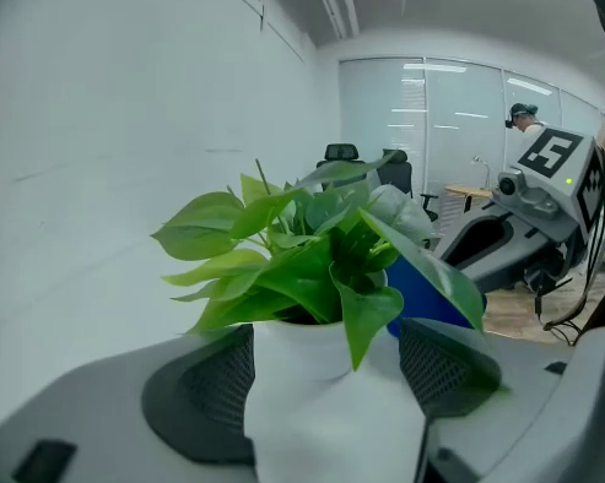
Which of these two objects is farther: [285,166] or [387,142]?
[387,142]

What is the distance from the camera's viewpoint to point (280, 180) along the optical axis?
142.0 centimetres

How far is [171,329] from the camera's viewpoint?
1.765 feet

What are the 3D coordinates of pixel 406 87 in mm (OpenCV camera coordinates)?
(1144, -1783, 1547)

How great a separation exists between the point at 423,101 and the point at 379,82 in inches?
21.95

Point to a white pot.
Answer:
(324,416)

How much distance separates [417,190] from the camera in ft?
6.554

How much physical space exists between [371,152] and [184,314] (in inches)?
91.11

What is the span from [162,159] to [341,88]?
7.106ft

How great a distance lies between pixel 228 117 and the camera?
0.848 meters

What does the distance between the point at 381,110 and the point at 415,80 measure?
1.864ft

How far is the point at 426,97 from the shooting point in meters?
1.508

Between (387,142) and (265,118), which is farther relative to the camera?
(387,142)

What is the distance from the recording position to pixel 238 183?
1012mm

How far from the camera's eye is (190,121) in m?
0.666

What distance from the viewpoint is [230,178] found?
94.7cm

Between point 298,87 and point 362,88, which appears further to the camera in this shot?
point 362,88

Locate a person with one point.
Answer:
(523, 117)

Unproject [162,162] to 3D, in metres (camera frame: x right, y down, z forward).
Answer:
(-0.539, -0.295, 0.601)
